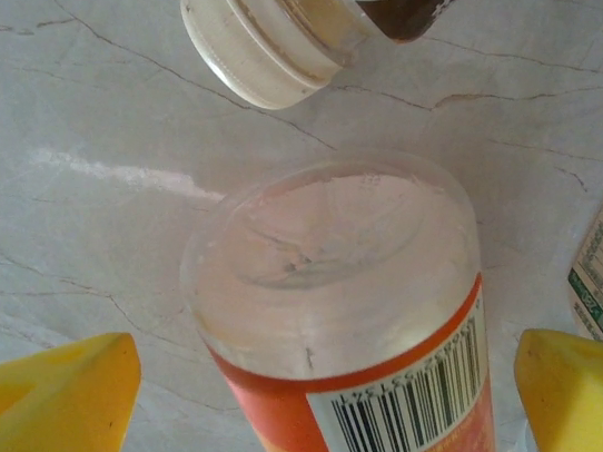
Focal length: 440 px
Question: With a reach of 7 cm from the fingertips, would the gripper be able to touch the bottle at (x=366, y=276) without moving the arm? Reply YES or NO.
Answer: YES

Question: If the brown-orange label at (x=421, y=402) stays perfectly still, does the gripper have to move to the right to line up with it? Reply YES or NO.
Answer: YES

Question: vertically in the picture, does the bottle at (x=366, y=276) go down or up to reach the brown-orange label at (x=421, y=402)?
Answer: down

